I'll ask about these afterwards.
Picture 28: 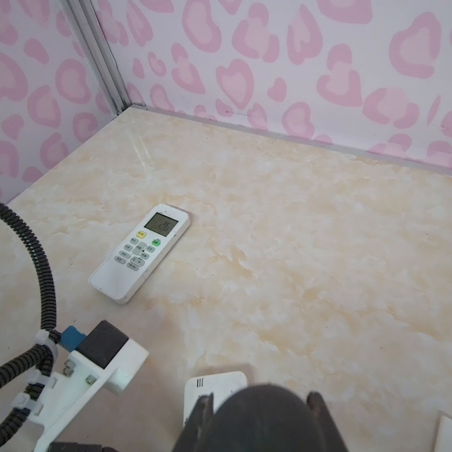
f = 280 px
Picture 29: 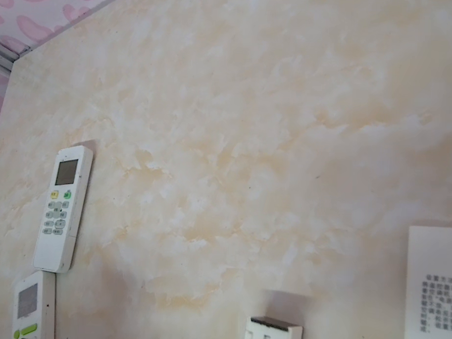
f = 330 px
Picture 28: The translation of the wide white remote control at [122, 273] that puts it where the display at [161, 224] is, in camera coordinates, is 3.2 centimeters to the right, 5.6 centimeters up and 3.9 centimeters forward.
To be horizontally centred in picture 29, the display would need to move right.
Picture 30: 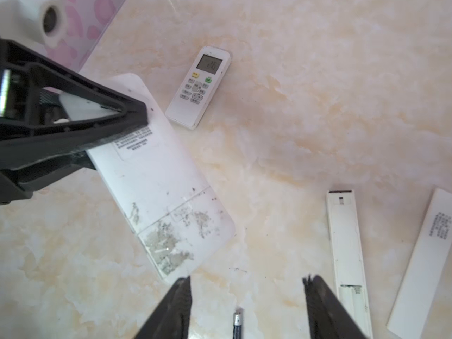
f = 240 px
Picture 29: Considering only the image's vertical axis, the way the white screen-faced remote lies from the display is down.
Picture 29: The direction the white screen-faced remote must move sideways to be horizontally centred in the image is right.
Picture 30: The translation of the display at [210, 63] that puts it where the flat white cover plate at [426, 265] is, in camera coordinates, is 24.4 centimeters to the right, 24.4 centimeters down and 13.1 centimeters back.
